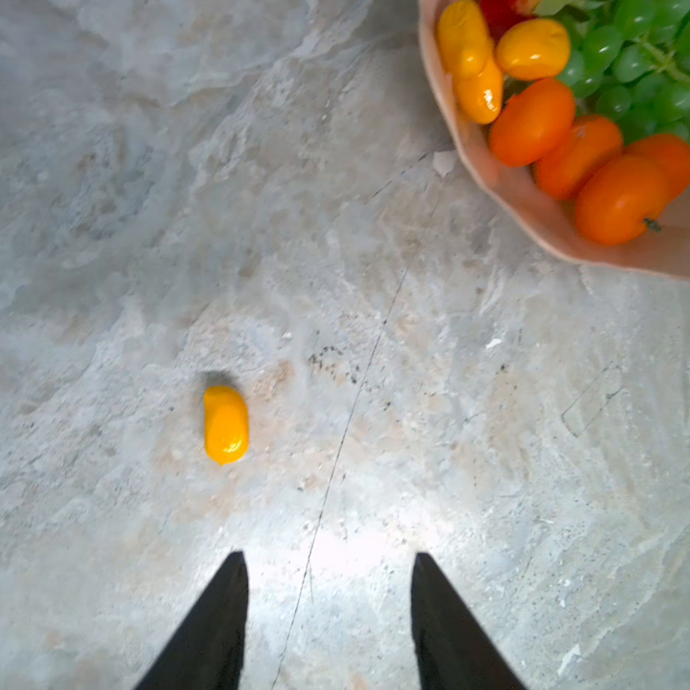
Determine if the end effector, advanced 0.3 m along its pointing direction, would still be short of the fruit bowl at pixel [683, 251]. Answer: No
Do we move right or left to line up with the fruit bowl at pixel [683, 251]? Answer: Right
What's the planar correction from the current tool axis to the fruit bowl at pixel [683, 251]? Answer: 0.197 m right, 0.028 m up
